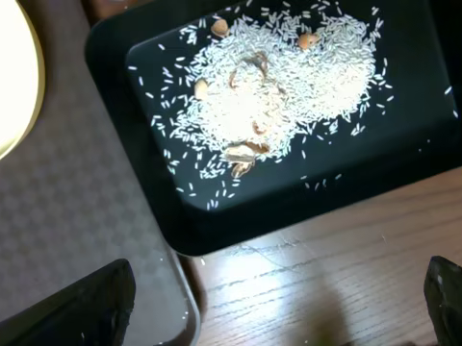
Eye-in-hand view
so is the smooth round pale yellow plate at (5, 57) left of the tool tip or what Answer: yes
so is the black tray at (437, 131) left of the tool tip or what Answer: no
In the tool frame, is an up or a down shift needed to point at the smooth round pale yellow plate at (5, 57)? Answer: up
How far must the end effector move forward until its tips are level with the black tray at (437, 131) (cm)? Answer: 18.4 cm
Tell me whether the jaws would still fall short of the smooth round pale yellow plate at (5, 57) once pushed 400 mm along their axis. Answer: no
